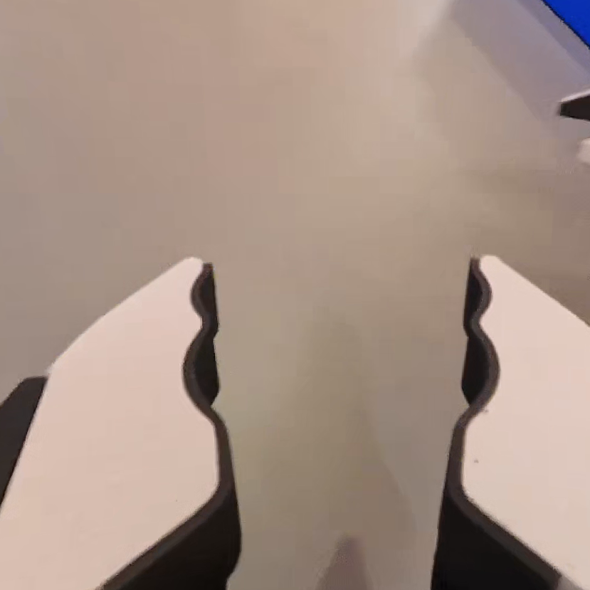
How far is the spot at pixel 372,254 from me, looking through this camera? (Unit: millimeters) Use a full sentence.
In camera coordinates, the spot at pixel 372,254 has a depth of 256 mm.

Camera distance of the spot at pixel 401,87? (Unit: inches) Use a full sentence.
Looking through the camera, the spot at pixel 401,87 is about 13.3 in away.

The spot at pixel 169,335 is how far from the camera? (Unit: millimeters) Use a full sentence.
In this image, the depth of the spot at pixel 169,335 is roughly 102 mm.

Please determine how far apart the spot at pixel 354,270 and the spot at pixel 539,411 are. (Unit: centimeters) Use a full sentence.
The 3D distance between the spot at pixel 354,270 and the spot at pixel 539,411 comes to 17.0 cm.

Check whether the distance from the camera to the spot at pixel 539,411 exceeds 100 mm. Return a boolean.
false

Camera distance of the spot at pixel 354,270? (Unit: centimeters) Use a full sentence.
Along the camera's viewing axis, the spot at pixel 354,270 is 24.8 cm out.

